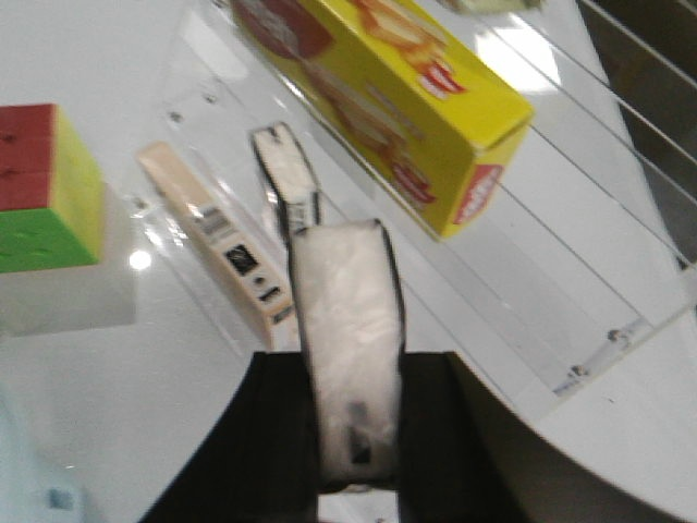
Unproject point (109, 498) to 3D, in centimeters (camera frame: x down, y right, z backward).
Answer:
(16.9, -16.0, -36.7)

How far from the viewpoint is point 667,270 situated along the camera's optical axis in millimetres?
485

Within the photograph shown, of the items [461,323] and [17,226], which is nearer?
[17,226]

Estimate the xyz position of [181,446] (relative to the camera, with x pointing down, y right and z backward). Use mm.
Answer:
(141, -117, -385)

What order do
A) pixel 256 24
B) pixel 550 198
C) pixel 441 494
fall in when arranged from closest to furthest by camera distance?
pixel 441 494
pixel 256 24
pixel 550 198

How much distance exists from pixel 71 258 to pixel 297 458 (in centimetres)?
40.1

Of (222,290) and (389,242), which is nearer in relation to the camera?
(389,242)

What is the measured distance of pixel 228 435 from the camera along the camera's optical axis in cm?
8.8

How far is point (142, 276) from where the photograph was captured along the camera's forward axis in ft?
1.441

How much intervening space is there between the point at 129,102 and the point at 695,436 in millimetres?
562

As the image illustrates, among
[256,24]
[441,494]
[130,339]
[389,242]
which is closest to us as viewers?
[441,494]

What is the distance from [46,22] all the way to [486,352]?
0.534 meters

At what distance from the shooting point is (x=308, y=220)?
334mm

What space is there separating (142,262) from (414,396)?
390 mm

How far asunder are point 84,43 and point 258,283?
0.361 meters

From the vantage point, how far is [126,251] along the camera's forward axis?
0.448 meters

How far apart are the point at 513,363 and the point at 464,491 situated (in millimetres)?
378

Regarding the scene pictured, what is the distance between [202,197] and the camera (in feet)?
1.224

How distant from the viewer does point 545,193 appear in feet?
1.675

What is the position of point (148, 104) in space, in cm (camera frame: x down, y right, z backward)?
(-13.8, -18.7, -51.4)

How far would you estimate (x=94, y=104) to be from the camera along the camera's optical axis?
0.509m

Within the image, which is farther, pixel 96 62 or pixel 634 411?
pixel 96 62

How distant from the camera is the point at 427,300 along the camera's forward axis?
1.480ft
